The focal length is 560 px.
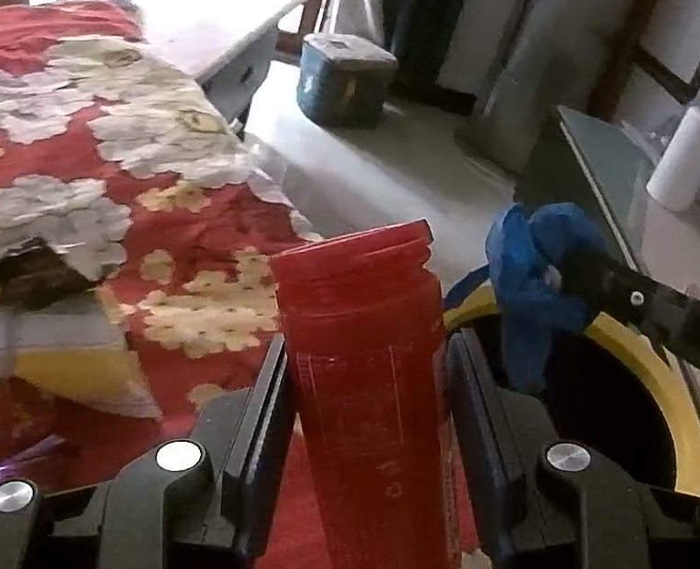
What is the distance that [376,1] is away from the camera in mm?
1763

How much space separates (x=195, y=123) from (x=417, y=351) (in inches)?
14.50

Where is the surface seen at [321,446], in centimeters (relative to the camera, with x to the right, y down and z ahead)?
(-0.6, 3.2, 10.7)

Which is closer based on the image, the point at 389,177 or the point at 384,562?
the point at 384,562

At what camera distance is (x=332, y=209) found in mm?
1446

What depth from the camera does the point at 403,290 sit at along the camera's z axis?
0.102m

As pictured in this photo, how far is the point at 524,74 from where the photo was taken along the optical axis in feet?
5.543

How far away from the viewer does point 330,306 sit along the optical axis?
100 mm

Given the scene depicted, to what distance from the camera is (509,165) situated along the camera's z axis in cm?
184.1

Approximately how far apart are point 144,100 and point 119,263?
0.205 metres

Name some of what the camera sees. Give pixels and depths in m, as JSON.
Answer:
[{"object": "red bottle", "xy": [373, 423], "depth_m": 0.103}]

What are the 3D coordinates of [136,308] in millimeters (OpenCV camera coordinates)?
(-113, 15, 282)

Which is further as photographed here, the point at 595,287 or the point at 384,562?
the point at 595,287

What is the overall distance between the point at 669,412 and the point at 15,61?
0.691 metres

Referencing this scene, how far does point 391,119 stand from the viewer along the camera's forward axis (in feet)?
6.384

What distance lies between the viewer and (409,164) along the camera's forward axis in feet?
5.676

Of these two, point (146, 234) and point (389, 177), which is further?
point (389, 177)

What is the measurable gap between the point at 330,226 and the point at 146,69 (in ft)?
3.025
